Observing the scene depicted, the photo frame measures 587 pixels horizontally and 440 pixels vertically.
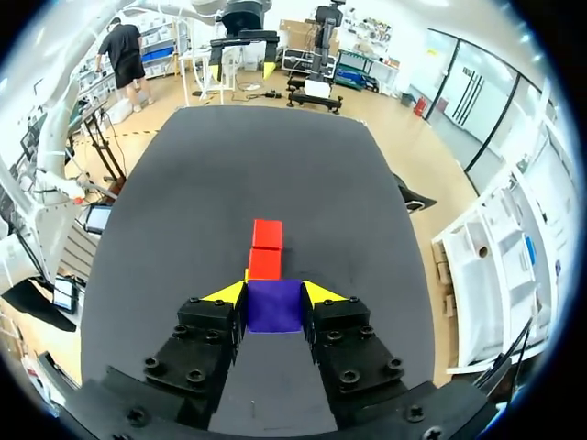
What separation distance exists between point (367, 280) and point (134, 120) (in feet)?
10.219

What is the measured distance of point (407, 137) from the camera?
2.158 meters

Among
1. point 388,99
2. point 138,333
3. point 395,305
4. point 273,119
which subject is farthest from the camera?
point 388,99

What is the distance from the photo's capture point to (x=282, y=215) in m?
0.345

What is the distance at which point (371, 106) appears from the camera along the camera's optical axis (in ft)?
8.332

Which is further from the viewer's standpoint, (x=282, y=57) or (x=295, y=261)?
(x=282, y=57)

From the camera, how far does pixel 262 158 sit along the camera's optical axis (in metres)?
0.425

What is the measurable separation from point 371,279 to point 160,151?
0.560 metres

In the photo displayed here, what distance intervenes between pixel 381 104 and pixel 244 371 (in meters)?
3.784

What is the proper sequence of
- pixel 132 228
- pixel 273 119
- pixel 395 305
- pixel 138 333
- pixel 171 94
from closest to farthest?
pixel 138 333
pixel 395 305
pixel 132 228
pixel 273 119
pixel 171 94

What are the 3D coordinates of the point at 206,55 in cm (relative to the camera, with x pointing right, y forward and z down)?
(-74.0, 131.3, -156.1)

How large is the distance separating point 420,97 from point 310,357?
4799mm

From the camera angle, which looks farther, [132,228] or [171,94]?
[171,94]

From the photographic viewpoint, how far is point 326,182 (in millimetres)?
401

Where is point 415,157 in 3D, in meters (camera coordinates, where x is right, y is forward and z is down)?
(1.657, 1.916, -0.710)

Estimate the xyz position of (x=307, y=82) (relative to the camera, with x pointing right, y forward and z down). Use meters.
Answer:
(0.309, 1.957, -1.602)

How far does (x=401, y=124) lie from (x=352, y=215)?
3.008 meters

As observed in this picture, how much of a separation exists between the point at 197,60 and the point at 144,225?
3.785m

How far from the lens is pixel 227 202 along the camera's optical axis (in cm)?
35.1

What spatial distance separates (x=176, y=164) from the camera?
1.299 feet

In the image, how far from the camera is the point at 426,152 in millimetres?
2040

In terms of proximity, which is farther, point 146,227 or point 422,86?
point 422,86

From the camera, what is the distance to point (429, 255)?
1197 mm
